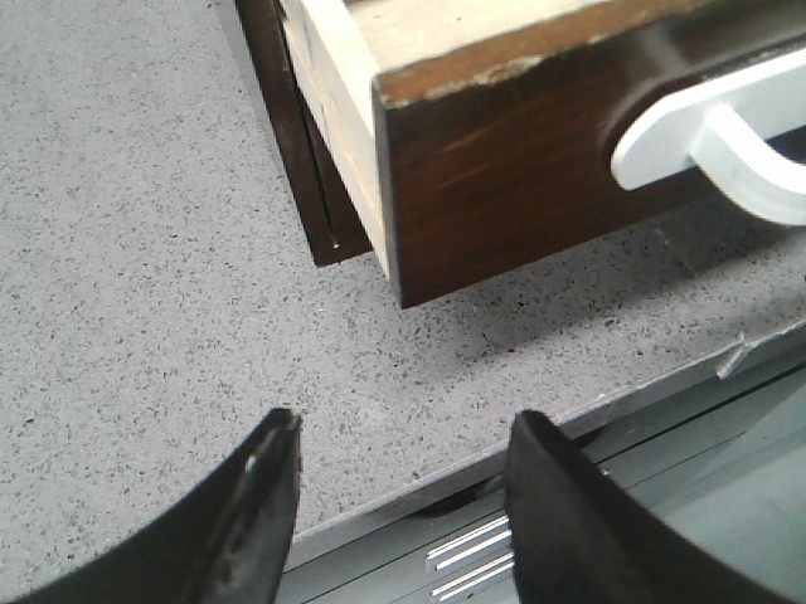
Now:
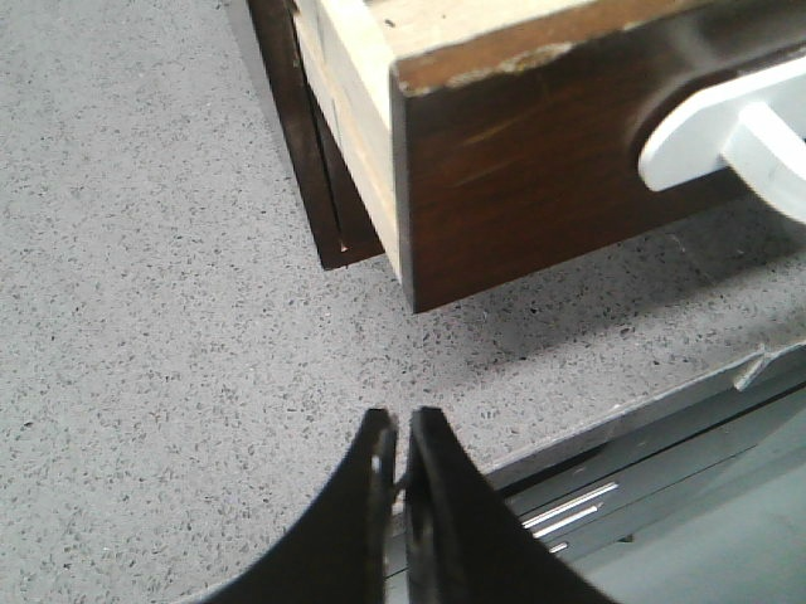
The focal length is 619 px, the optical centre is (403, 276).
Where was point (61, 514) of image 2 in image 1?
[64, 507]
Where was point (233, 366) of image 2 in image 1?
[229, 362]
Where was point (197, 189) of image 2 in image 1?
[191, 188]
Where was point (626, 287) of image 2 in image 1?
[611, 280]
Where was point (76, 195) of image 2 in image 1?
[72, 195]
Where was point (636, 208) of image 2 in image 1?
[611, 206]
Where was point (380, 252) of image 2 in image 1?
[371, 249]
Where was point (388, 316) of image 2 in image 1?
[380, 311]
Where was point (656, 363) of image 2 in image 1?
[640, 353]
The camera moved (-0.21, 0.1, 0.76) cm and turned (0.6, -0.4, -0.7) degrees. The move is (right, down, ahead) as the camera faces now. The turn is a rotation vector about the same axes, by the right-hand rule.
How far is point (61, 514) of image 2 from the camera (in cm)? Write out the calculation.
Match in image 1: (64, 507)
Lens distortion: small
With the camera's turn undone = (64, 507) rotated by (-0.6, 0.4, 0.7) degrees = (65, 509)
Disparity in y = 509 - 514 = -5 px, too small to triangulate
Depth ≈ 25.8 cm
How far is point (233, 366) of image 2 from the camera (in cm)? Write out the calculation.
Match in image 1: (229, 362)
Lens distortion: small
With the camera's turn undone = (229, 362) rotated by (-0.6, 0.4, 0.7) degrees = (232, 366)
Disparity in x = 232 - 233 = -1 px, too small to triangulate
Depth ≈ 29.2 cm
